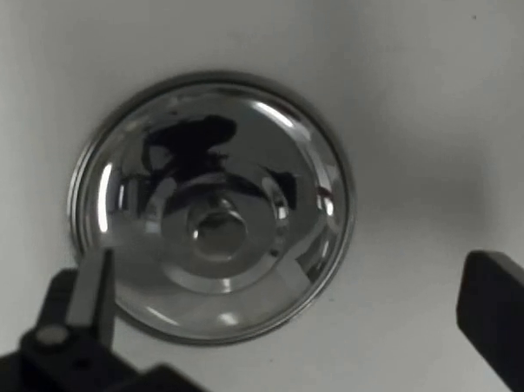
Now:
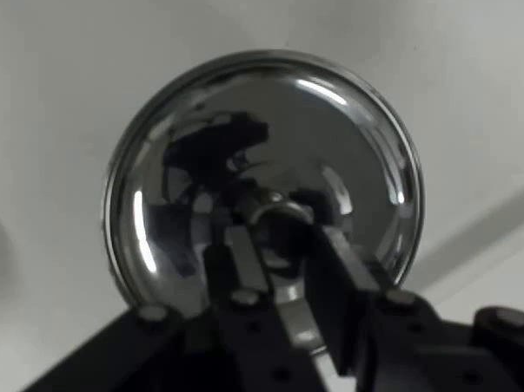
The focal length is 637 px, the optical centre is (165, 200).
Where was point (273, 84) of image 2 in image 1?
moved
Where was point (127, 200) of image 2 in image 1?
moved
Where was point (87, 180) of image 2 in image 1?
hidden
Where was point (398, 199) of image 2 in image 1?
moved
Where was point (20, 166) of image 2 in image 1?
out of view
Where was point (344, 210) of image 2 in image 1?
moved
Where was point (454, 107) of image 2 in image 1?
out of view
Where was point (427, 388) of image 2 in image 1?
on the gripper
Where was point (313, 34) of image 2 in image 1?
[413, 200]
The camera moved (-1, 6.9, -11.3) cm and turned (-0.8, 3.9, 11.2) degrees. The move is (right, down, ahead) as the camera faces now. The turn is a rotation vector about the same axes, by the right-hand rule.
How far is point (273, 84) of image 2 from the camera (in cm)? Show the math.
In image 1: it moved, so can't triangulate
Depth ≈ 18.4 cm
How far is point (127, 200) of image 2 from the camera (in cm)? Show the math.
In image 1: it moved, so can't triangulate
Depth ≈ 18.7 cm
